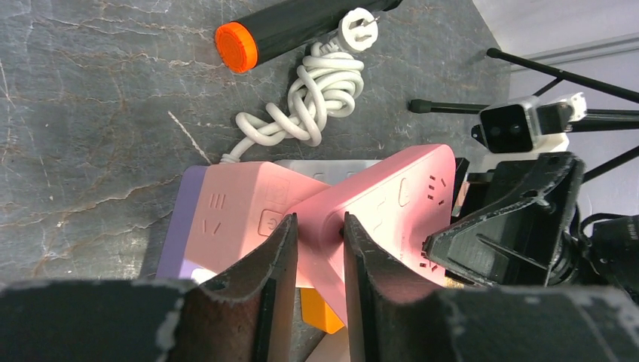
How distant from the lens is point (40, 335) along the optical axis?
0.102 ft

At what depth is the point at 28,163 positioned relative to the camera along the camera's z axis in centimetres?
16.1

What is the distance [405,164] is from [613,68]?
80.2 centimetres

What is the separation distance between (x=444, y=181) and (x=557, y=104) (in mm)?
123

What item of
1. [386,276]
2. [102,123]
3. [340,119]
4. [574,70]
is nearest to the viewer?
[386,276]

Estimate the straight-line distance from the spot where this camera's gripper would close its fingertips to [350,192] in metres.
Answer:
0.025

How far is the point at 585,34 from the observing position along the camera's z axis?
67.8 cm

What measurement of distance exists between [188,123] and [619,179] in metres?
0.828

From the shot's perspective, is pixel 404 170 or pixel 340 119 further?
pixel 340 119

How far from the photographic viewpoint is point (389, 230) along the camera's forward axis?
173mm

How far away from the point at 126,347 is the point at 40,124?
7.42 inches

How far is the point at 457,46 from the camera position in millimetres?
541

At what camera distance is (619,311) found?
33 millimetres

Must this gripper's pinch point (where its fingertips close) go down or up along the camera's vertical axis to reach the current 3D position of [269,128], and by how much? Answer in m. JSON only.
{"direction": "up", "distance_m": 0.057}

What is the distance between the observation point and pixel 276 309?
0.072 metres

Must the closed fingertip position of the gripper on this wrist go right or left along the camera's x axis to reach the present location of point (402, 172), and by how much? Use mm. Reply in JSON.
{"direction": "right", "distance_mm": 46}

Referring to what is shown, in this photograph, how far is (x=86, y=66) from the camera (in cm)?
17.6

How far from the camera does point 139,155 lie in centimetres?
19.7

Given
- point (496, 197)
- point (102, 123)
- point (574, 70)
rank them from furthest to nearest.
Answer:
point (574, 70), point (496, 197), point (102, 123)

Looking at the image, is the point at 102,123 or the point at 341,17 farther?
the point at 341,17

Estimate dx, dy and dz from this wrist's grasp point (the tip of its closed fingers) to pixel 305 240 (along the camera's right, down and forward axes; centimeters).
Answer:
(-0.7, 0.9, 0.4)

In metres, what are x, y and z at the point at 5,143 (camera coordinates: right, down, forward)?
(-0.153, -0.019, 0.155)

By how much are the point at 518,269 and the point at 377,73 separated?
0.845 ft

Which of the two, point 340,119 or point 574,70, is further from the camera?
point 574,70

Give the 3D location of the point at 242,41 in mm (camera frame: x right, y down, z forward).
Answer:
(-54, -92, 211)

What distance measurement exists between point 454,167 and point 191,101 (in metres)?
0.185

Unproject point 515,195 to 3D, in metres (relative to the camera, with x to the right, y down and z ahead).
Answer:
(0.118, 0.008, 0.201)
